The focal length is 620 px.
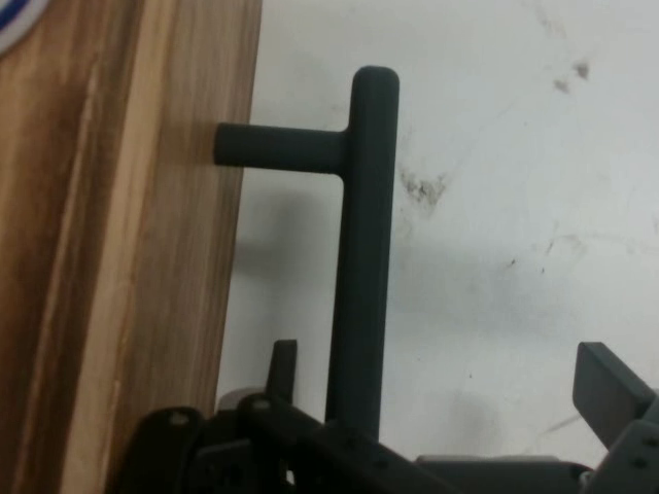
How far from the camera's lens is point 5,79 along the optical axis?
0.377 feet

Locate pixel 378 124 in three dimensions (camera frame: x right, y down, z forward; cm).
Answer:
(1.4, -3.7, 18.7)

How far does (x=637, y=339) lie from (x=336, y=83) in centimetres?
16.0

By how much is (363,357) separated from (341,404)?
0.014m

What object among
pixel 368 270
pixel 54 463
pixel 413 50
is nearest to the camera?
pixel 54 463

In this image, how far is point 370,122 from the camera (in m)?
0.187

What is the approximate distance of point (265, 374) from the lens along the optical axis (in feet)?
0.790

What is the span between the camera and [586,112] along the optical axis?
26.6cm

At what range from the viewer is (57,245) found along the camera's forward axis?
109 mm

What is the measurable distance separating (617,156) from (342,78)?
0.120 metres

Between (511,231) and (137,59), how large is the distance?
0.580 ft

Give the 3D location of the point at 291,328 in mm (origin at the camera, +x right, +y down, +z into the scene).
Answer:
(-15, 33, 246)

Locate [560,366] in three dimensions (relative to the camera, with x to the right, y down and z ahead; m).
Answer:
(0.088, 0.046, 0.240)

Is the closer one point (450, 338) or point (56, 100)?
point (56, 100)

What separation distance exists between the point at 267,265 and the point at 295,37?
4.09 inches

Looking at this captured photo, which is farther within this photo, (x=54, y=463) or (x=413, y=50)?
(x=413, y=50)

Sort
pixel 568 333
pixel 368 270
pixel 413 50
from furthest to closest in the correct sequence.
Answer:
1. pixel 413 50
2. pixel 568 333
3. pixel 368 270

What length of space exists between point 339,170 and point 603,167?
131 millimetres

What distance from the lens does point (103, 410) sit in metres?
0.104

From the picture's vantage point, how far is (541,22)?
0.908 feet

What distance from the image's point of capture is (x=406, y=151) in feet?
0.864

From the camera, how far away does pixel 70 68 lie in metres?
0.115

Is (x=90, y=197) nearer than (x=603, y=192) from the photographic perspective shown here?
Yes
